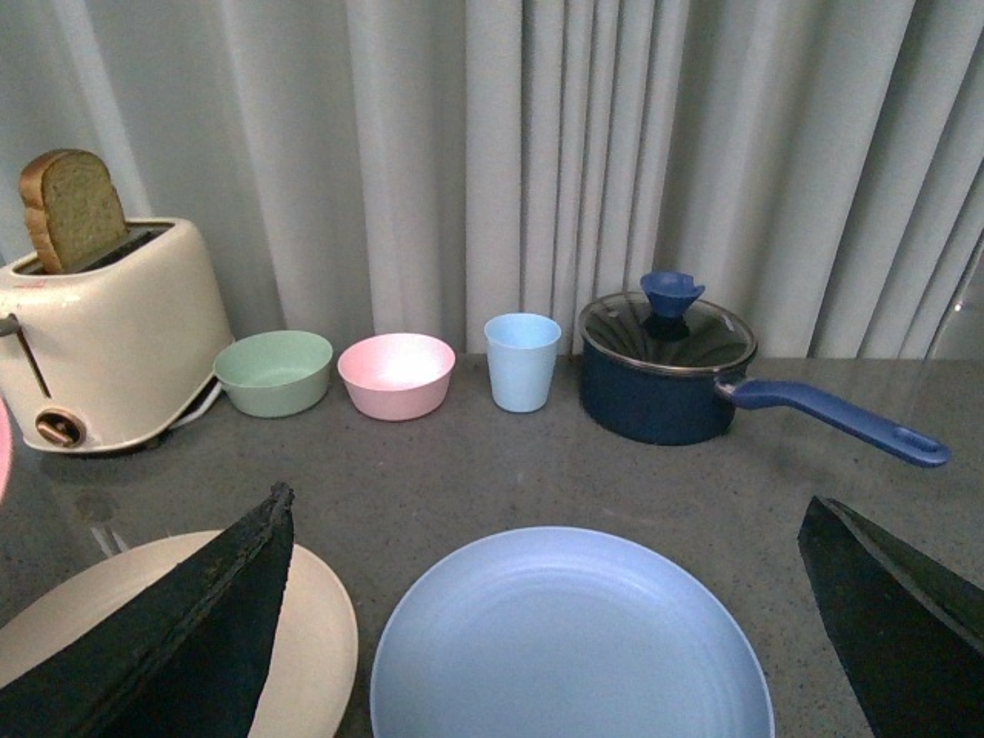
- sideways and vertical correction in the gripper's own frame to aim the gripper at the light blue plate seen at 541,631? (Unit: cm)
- Right by 2.3 cm, down by 26.8 cm.
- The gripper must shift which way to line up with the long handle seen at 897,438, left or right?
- Right.
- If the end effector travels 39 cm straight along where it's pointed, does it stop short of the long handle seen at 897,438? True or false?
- False.
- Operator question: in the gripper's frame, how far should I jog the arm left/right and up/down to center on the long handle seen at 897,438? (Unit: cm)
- Right by 27.7 cm, down by 18.3 cm.
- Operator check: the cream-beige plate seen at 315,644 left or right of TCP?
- Left.
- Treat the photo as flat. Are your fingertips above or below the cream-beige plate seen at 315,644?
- Above.
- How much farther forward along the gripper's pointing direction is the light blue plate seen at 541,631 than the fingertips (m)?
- 0.182 m.
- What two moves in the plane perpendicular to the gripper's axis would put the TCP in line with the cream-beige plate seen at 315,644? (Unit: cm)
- Left by 11.6 cm, down by 25.8 cm.
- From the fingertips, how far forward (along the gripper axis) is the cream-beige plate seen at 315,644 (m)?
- 0.163 m.
